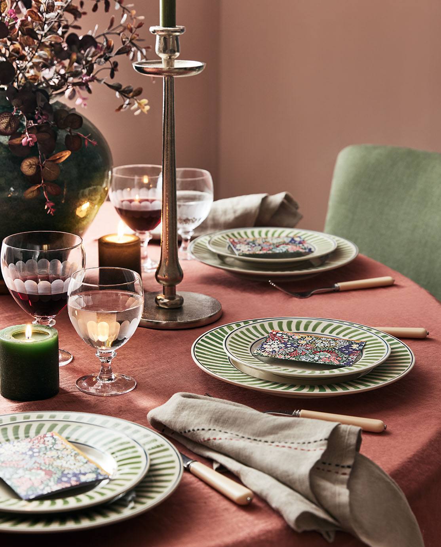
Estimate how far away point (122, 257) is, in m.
1.95
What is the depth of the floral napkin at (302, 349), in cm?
171.9
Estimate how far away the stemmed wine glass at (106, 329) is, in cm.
166.2
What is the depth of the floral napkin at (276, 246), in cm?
211.6
